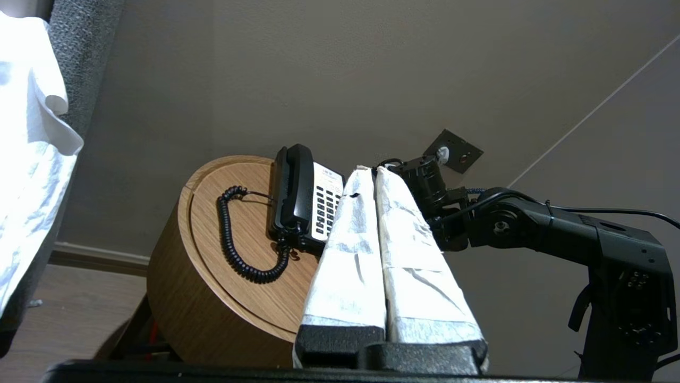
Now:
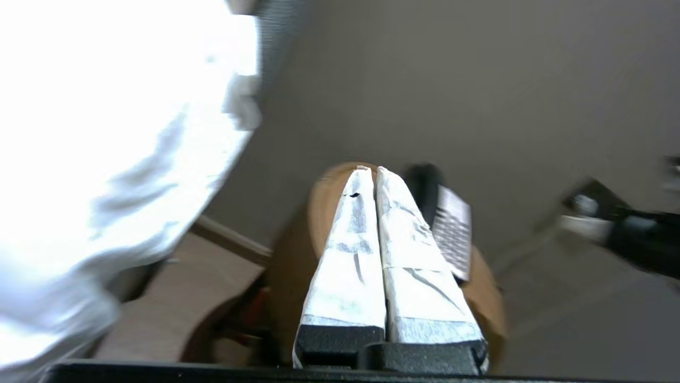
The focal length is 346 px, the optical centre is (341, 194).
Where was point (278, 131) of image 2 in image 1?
[127, 135]
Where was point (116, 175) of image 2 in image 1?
out of view
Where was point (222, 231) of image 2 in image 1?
[93, 253]
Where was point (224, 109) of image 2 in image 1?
[30, 138]
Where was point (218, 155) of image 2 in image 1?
[38, 191]
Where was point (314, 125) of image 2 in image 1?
[169, 121]
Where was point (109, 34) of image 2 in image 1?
out of view
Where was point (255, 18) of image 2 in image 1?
[44, 21]
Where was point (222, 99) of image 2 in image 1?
[22, 126]
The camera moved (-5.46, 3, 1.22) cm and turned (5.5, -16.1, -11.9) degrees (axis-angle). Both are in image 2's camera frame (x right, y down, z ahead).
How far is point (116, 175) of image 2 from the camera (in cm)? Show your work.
In image 1: out of view, so can't triangulate
Depth ≈ 29.9 cm
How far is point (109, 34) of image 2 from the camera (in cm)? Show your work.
In image 1: out of view, so can't triangulate
Depth ≈ 34.3 cm
